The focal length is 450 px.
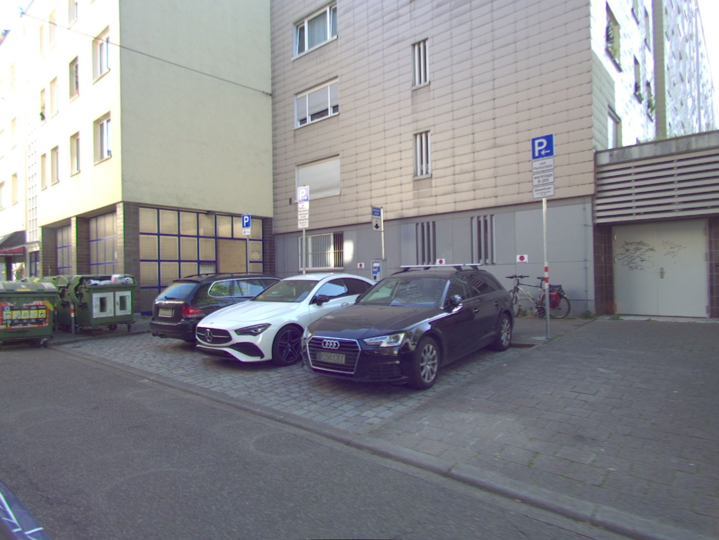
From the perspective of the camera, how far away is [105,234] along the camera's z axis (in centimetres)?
1615

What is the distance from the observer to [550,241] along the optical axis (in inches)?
450

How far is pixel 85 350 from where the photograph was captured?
9.40m

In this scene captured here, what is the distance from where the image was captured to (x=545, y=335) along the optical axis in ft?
28.7

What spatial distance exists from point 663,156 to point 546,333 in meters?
4.92

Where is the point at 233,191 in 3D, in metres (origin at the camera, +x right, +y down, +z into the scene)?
(-4.85, -2.94, 17.08)

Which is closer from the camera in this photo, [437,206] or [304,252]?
[437,206]

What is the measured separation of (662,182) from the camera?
1005 centimetres

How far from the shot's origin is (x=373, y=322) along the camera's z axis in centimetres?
550

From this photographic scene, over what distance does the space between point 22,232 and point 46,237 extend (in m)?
3.02

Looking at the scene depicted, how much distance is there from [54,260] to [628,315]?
873 inches

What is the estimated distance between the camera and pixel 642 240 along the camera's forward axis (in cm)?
1100

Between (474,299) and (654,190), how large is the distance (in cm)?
609

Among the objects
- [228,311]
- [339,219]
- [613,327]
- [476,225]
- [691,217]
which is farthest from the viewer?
[339,219]

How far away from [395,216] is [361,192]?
1.69m

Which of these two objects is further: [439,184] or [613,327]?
[439,184]

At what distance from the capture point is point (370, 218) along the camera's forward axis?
13.5 meters

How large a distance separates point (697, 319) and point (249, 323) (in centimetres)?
983

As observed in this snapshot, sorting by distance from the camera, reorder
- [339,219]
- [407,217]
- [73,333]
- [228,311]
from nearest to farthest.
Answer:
[228,311]
[73,333]
[407,217]
[339,219]

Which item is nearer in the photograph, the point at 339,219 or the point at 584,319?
the point at 584,319

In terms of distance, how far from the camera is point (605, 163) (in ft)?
34.9

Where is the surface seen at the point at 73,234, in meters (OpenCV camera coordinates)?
(-11.93, -1.45, 18.53)

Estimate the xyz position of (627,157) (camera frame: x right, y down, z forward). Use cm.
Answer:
(612, -249, 1035)
